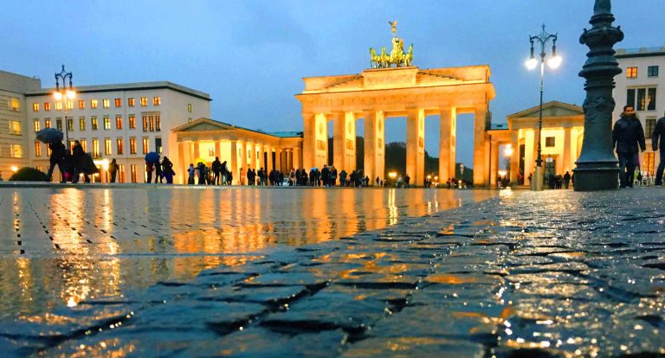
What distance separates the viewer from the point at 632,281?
1638 millimetres

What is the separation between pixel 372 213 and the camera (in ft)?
23.4

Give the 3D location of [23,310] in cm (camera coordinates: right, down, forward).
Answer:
(-101, 43, 151)

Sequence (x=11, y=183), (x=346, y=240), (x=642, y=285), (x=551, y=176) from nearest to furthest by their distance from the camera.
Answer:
(x=642, y=285) < (x=346, y=240) < (x=11, y=183) < (x=551, y=176)

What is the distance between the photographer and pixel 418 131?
52406 millimetres

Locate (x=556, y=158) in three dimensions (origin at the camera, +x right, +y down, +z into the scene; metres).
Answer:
(24.89, -2.26, 51.00)

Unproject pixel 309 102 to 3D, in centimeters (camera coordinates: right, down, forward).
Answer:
(-274, -916, 5481)

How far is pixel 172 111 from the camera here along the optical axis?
62625 mm

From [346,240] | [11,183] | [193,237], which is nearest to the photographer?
[346,240]

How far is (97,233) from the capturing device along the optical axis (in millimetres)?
4254

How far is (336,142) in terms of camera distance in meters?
54.5

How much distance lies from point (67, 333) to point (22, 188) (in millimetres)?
23375

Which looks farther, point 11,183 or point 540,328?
point 11,183

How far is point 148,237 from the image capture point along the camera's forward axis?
3961 millimetres

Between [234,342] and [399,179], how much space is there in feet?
156

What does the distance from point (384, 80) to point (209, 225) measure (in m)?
49.0

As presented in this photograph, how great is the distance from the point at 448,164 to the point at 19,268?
50.6 metres

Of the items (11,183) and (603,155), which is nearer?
(603,155)

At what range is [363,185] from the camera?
47500mm

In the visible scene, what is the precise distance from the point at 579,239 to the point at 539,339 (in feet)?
7.52

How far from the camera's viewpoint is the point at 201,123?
56625 millimetres

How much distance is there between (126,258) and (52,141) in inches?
858

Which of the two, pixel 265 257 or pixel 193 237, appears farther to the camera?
pixel 193 237
